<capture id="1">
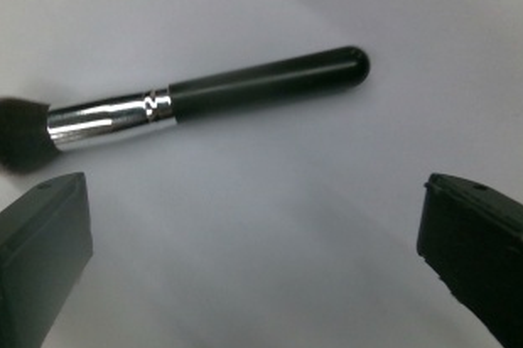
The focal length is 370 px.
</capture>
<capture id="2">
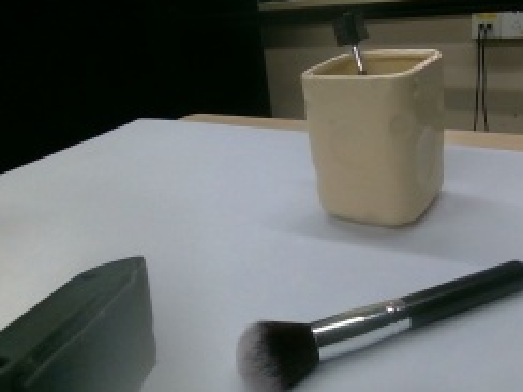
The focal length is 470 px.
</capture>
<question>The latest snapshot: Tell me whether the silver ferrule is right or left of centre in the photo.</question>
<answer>Right</answer>
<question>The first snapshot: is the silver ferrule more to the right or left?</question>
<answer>Left</answer>
